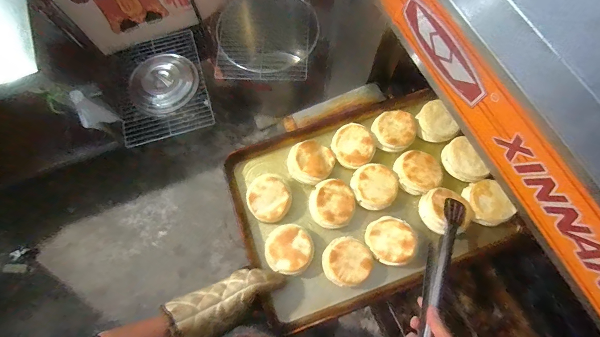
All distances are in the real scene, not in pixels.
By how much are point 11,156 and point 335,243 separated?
1.591 meters

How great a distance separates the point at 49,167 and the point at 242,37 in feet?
3.806

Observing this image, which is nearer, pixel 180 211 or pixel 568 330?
pixel 568 330

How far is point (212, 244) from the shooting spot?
1.569m

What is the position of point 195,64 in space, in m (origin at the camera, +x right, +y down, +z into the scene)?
(-0.476, -0.475, 1.372)

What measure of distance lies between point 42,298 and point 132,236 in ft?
1.506

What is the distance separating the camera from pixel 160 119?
4.499 feet

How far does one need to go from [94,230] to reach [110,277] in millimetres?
252

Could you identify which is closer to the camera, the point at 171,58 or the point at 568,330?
the point at 568,330

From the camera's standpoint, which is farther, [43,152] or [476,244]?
[43,152]

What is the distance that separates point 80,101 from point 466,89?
1333 mm

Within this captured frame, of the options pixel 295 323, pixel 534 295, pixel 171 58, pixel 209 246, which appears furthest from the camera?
pixel 209 246

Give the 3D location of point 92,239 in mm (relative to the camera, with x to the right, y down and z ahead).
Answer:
(-1053, 359, 1535)

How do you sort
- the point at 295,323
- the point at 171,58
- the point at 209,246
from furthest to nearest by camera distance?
1. the point at 209,246
2. the point at 171,58
3. the point at 295,323

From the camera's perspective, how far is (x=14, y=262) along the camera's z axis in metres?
1.464

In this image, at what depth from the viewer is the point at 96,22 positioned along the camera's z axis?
132.1cm

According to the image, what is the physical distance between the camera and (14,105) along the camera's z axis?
3.806 ft

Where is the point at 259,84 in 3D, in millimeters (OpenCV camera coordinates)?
(-215, -452, 1611)

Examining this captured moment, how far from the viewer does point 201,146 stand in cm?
178.4

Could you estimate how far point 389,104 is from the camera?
2.498ft

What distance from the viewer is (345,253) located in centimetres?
62.4

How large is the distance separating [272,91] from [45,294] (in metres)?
1.484

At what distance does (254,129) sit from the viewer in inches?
68.49
